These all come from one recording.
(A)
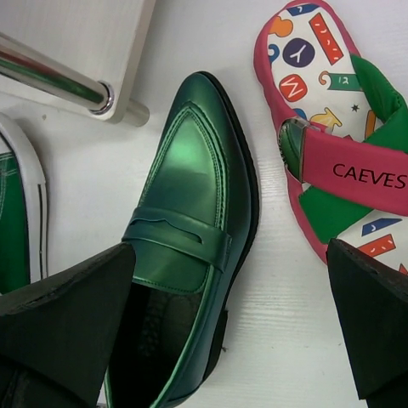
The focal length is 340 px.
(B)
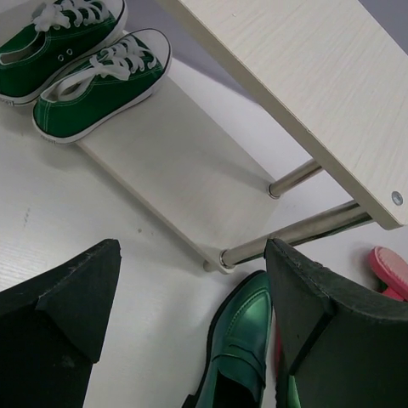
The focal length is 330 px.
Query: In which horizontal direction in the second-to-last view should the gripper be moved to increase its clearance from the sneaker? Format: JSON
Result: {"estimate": "right"}
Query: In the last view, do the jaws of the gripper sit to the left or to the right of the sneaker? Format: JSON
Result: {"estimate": "right"}
